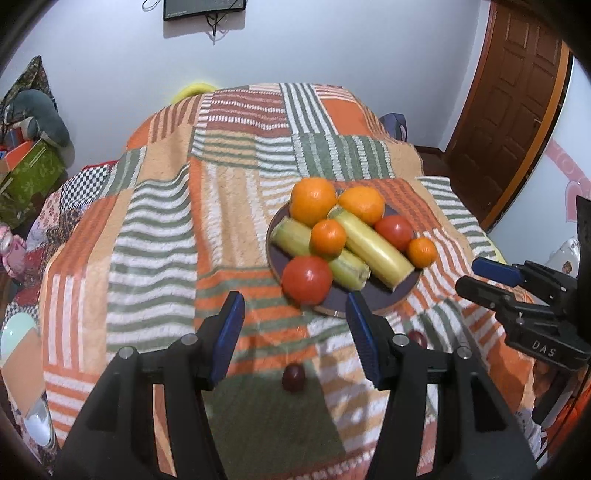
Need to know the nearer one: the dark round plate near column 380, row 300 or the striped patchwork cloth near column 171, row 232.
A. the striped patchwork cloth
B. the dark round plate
B. the dark round plate

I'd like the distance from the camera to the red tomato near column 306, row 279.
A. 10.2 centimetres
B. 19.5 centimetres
B. 19.5 centimetres

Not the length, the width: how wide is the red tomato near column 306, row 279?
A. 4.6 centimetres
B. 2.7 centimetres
A. 4.6 centimetres

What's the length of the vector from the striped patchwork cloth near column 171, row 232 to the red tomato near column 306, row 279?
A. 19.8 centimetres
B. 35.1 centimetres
A. 19.8 centimetres

